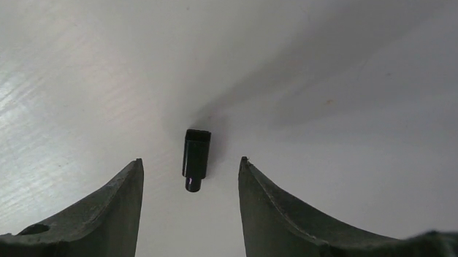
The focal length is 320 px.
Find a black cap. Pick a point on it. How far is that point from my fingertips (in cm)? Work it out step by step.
Where the fingertips would meet: pixel (191, 165), depth ≈ 14.9 cm
Black cap: pixel (197, 136), depth ≈ 16.2 cm
Forward = object depth − fingertip depth = 16.2 − 14.9 = 1.3 cm
Right of the fingertips ≈ 0.3 cm
Down from the fingertips ≈ -1.3 cm
Distance = √(forward² + right² + down²) = √(1.3² + 0.3² + (-1.3)²) = 1.9 cm
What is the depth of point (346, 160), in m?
0.17
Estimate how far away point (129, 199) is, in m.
0.11
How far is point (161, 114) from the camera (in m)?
0.17
